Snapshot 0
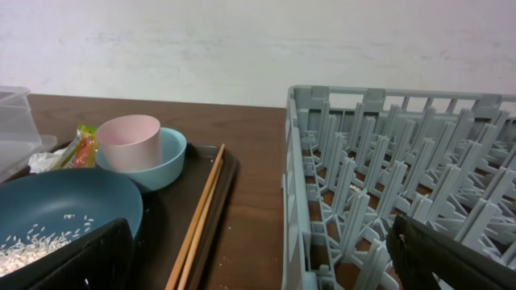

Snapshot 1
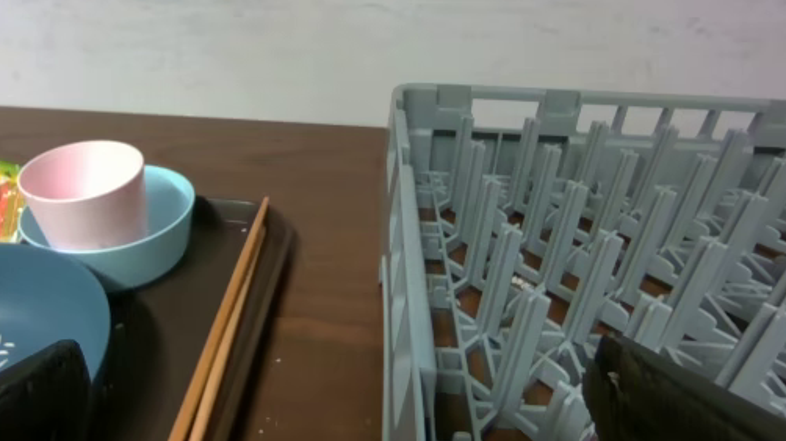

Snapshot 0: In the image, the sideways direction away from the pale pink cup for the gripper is right.
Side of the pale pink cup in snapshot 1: left.
